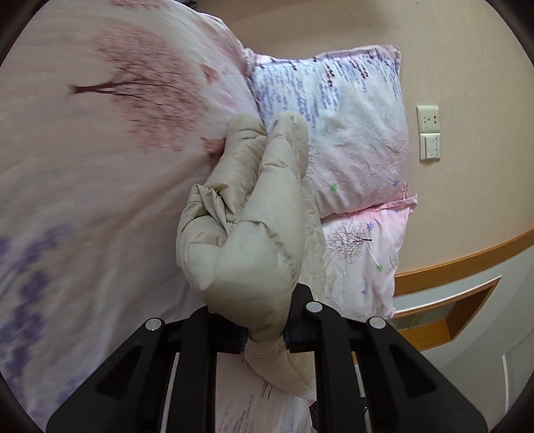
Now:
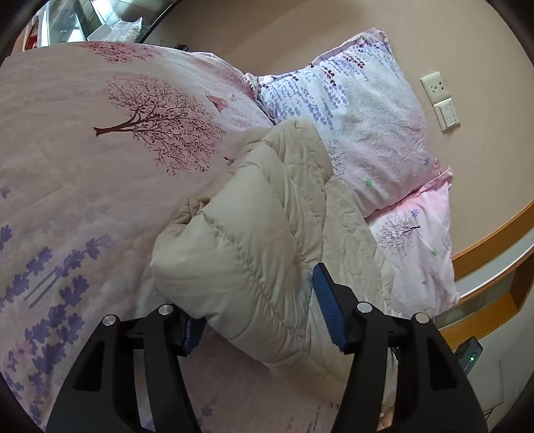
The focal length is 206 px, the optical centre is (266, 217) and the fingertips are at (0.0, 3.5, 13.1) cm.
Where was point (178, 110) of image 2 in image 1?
[167, 76]
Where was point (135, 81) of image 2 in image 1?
[130, 33]
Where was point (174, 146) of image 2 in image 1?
[153, 118]
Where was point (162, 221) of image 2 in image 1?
[128, 207]
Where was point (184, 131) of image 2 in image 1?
[168, 101]
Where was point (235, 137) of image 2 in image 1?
[218, 115]
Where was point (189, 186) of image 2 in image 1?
[159, 167]
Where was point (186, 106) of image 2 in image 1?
[176, 72]
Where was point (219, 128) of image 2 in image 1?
[203, 102]
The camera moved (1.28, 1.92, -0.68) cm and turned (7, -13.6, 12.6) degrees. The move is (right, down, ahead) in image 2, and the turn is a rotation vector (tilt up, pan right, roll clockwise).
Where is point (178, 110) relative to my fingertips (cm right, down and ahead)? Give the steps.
In image 1: (167, 76)
Lens distortion: too large to triangulate
Estimated depth ≈ 16.9 cm
Right of the camera ≈ -8.7 cm
Down from the camera ≈ -10.6 cm
From the fingertips = (right, down, depth) - fingertips = (-8.7, -10.6, 16.9) - (0.0, 3.5, 13.1) = (-8.7, -14.1, 3.8) cm
Between the fingers? no
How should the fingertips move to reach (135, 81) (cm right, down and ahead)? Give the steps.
In image 1: (130, 33)
Lens distortion: too large to triangulate
Estimated depth ≈ 13.0 cm
Right of the camera ≈ -12.3 cm
Down from the camera ≈ -12.8 cm
From the fingertips = (right, down, depth) - fingertips = (-12.3, -12.8, 13.0) - (0.0, 3.5, 13.1) = (-12.3, -16.3, -0.1) cm
Between the fingers? no
